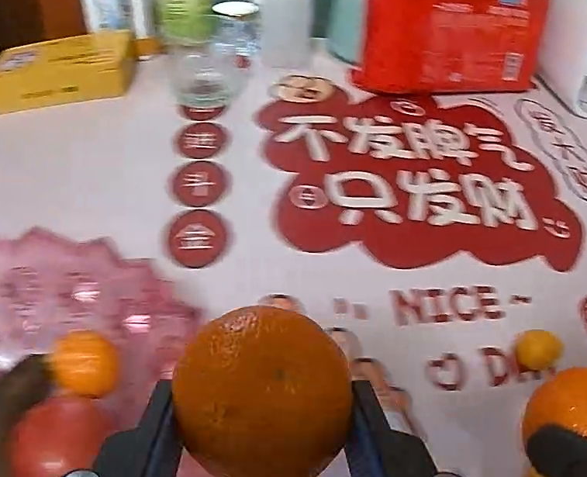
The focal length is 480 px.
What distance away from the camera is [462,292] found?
36.5 cm

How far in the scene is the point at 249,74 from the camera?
57.5 cm

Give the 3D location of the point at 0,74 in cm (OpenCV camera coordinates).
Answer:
(-35.5, -21.2, 48.4)

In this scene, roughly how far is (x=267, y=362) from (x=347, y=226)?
30.9cm

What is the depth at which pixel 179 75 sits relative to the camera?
1.628 ft

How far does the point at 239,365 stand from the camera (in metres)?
0.10

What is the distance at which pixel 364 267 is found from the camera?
1.229 ft

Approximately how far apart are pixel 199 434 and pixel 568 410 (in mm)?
113

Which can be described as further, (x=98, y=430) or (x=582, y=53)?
(x=582, y=53)

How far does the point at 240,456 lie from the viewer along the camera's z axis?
95 millimetres

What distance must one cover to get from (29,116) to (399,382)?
497mm

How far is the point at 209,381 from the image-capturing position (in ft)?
0.32

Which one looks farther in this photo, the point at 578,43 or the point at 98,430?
the point at 578,43

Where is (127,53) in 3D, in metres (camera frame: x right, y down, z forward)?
(-0.199, -0.230, 0.531)

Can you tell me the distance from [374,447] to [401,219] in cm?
34.2

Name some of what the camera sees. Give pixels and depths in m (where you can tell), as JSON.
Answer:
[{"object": "red apple", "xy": [54, 443], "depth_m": 0.195}, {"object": "red package", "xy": [450, 32], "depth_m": 0.510}, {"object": "brown fruit", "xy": [12, 408]}, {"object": "yellow box", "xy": [62, 70], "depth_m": 0.489}, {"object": "table", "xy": [105, 183], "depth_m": 0.421}]

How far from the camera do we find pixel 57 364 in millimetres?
239

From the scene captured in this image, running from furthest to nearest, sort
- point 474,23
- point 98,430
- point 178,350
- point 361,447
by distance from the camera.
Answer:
1. point 474,23
2. point 178,350
3. point 98,430
4. point 361,447
